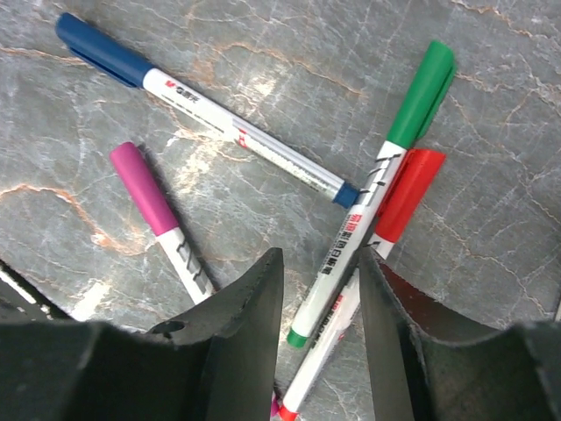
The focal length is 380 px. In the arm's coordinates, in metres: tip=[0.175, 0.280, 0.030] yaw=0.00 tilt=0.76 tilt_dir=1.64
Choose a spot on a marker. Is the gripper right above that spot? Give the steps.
Marker: at (90, 44)
Where the gripper would land: (325, 243)
Error right in the image ≈ -0.095 m
Error up in the image ≈ 0.085 m
Image right, in the arm's axes = (cos(yaw), sin(yaw)) = (cos(0.00), sin(0.00)) = (1.000, 0.000)
Image up, in the arm's axes = (-sin(yaw), cos(yaw)) = (0.000, 1.000)
Move = error right × image right + error up × image up = -0.095 × (1.000, 0.000) + 0.085 × (0.000, 1.000) = (-0.095, 0.085) m
Target = tip + move = (0.175, 0.280) + (-0.095, 0.085) = (0.080, 0.365) m
Distance to move = √((-0.095)² + 0.085²) = 0.127 m
Lined up (within 0.02 m)? 0.127 ≥ 0.02, so no
